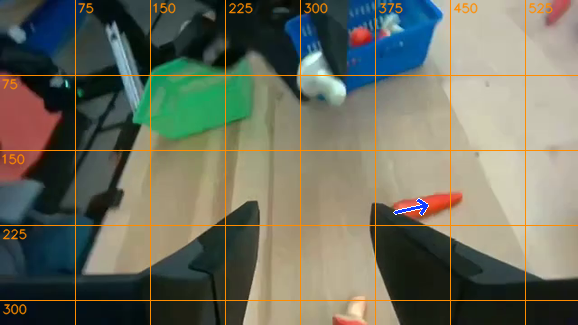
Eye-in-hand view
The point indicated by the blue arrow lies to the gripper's right.
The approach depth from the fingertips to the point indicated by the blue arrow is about 10.7cm.
